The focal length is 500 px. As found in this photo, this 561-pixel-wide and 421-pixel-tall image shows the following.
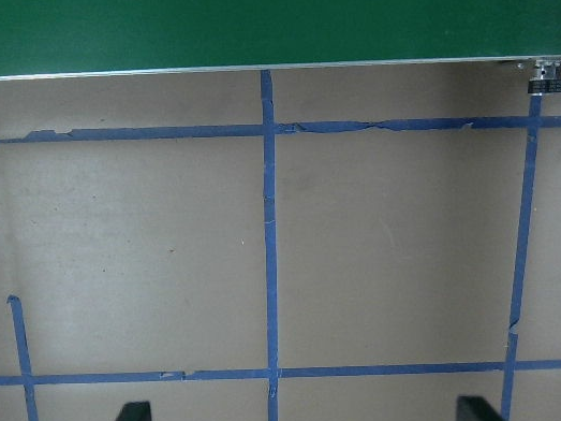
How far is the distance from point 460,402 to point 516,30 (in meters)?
0.319

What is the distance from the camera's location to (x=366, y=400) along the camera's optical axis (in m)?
0.505

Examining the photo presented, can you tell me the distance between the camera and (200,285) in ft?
1.555

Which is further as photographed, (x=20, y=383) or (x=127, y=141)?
(x=20, y=383)

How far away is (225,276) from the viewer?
0.474 meters

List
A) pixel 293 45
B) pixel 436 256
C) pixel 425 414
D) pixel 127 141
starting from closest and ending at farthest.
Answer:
pixel 293 45 < pixel 127 141 < pixel 436 256 < pixel 425 414

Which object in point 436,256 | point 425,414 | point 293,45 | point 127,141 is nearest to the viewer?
point 293,45

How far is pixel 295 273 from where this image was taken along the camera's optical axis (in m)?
0.476

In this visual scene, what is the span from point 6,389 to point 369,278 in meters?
0.378

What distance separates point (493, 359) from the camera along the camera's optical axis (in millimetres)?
502

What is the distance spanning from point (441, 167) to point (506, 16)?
0.137 metres

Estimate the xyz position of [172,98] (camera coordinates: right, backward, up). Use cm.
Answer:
(-9.5, -44.0, 9.8)

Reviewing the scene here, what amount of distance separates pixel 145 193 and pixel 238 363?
190 millimetres

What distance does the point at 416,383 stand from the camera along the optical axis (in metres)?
0.504

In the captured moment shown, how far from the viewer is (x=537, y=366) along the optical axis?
506 millimetres

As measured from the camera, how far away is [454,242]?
1.564 feet

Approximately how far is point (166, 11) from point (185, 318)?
0.903ft

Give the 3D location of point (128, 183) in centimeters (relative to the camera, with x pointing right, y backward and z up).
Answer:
(-13.9, -45.2, 2.5)

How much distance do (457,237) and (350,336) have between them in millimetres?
140

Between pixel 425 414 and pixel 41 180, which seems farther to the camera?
pixel 425 414

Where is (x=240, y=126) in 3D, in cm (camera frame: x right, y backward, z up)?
(-3.5, -44.7, 7.5)

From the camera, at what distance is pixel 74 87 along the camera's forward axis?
43.4 centimetres
